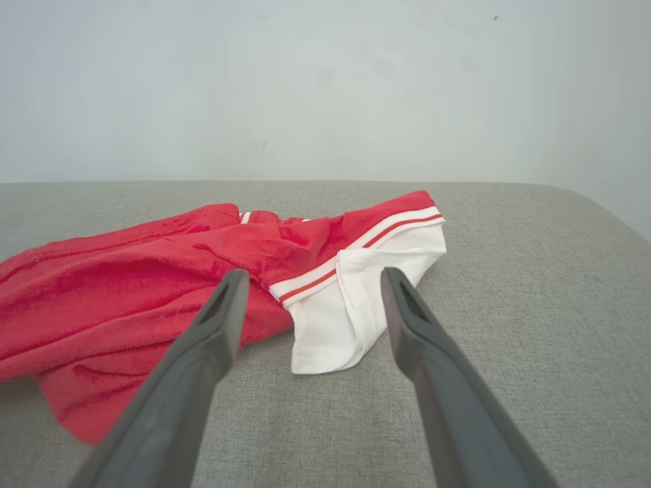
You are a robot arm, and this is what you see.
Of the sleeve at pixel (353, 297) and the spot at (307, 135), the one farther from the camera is the spot at (307, 135).
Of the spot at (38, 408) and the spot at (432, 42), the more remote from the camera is the spot at (432, 42).
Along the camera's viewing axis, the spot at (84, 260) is 0.223 m out.
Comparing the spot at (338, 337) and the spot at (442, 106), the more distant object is the spot at (442, 106).
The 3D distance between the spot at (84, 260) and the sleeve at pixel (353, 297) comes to 0.187 m.
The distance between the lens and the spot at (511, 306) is 0.258 m.
